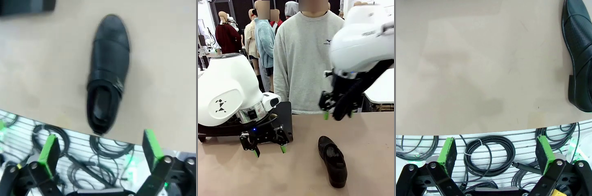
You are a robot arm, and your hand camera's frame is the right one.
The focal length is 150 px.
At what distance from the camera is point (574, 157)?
54.0cm

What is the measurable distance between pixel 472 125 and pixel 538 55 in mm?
201

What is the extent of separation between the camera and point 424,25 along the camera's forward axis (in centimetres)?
23.6

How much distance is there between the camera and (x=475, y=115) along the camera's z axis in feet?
0.983

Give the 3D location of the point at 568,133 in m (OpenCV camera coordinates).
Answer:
(0.304, 0.143, 0.533)

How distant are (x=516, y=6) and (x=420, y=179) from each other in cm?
31.3

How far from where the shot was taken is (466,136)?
18.30 inches

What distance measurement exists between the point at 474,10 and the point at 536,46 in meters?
0.143

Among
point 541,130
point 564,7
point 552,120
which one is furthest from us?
point 541,130

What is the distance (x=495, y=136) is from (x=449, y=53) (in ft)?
1.021

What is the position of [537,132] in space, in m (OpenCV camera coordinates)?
(0.156, 0.120, 0.498)

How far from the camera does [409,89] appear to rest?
0.859 feet

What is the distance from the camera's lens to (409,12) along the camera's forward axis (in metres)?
0.222

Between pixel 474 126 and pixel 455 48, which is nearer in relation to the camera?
pixel 455 48

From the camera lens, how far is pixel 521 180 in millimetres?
561

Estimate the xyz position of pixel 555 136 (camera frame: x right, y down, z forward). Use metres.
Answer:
(0.241, 0.148, 0.527)

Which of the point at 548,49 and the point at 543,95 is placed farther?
the point at 543,95

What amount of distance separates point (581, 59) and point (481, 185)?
1.752 ft

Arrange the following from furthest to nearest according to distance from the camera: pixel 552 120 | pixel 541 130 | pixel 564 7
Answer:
pixel 541 130 → pixel 552 120 → pixel 564 7

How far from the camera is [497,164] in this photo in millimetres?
513

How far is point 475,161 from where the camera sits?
1.623 ft

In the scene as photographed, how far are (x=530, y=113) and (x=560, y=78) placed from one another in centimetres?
10.6

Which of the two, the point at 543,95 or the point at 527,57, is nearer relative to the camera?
the point at 527,57
